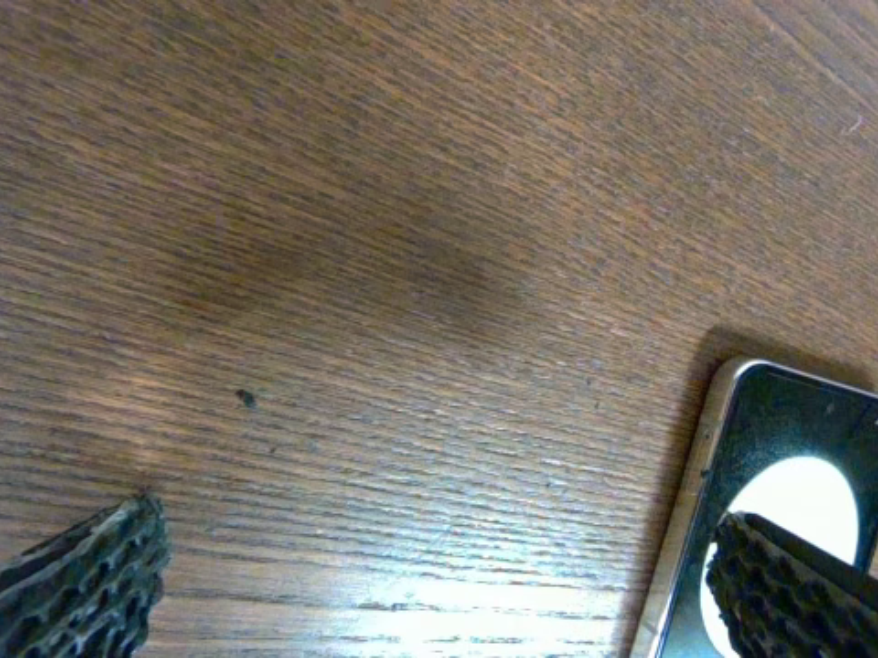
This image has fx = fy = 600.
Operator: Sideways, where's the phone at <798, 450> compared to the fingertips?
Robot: 3.4 inches to the right
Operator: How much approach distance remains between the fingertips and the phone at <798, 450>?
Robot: 1.9 inches
